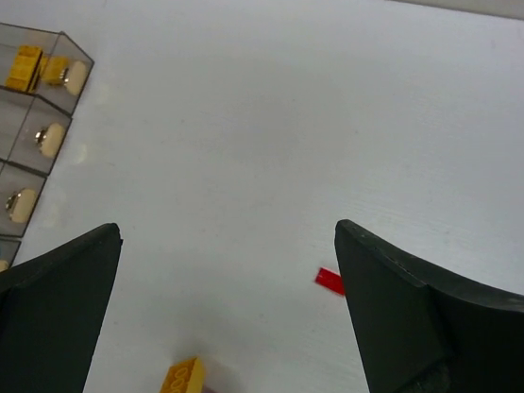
Q: Should you shift left or right to be lined up with the yellow brick at x=184, y=381? Tell me briefly.
A: My answer: left.
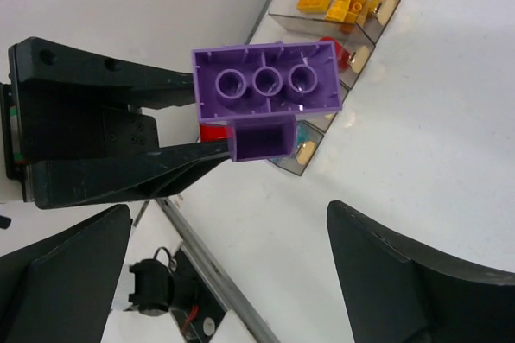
Q: Should you shift left or right to be lined up with the purple lego at x=252, y=88? Tell me briefly.
A: My answer: right.
